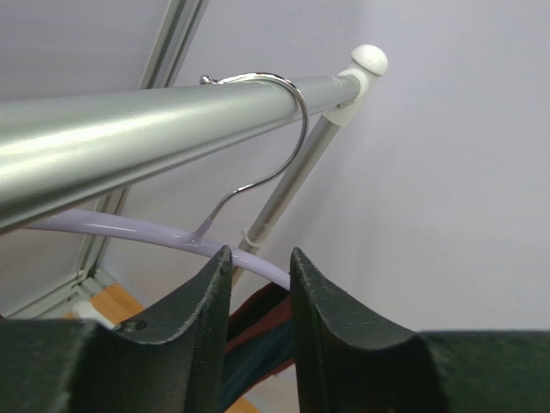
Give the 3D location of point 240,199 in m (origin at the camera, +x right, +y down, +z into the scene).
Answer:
(-0.052, -0.011, 0.552)

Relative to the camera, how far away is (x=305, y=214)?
0.52 meters

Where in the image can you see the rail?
(63,146)

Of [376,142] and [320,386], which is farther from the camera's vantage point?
[376,142]

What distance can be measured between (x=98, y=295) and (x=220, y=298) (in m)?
0.65

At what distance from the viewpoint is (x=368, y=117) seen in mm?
454

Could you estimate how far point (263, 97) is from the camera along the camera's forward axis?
14.3 cm

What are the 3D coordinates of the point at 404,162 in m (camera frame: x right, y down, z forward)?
(0.156, -0.053, 0.452)

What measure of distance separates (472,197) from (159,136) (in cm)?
42.6

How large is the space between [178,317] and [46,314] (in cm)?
65.5

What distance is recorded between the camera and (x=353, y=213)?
1.624ft

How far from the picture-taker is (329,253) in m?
0.53

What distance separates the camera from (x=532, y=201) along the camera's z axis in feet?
1.36

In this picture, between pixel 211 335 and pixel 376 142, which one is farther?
pixel 376 142

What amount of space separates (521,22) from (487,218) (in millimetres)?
205

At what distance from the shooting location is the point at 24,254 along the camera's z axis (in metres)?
0.54

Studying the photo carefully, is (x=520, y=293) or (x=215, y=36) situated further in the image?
(x=215, y=36)

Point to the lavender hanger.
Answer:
[132, 230]

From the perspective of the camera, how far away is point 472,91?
0.41 metres
